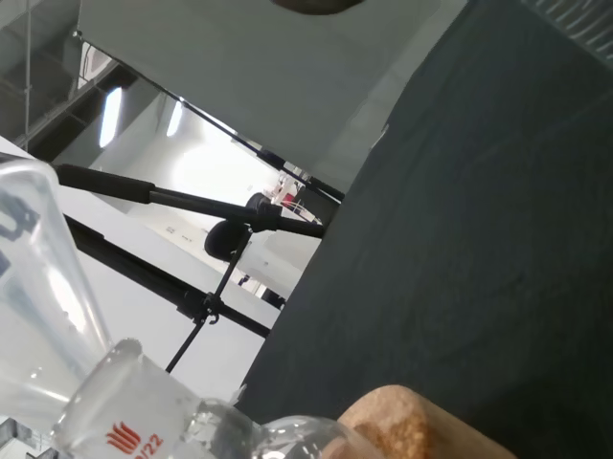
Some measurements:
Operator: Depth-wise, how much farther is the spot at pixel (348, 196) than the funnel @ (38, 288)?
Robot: 0.61 metres.
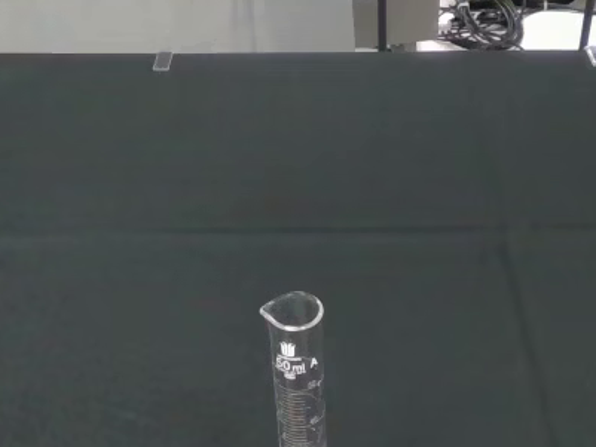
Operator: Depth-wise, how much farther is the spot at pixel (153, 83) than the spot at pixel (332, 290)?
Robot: 0.28 metres.
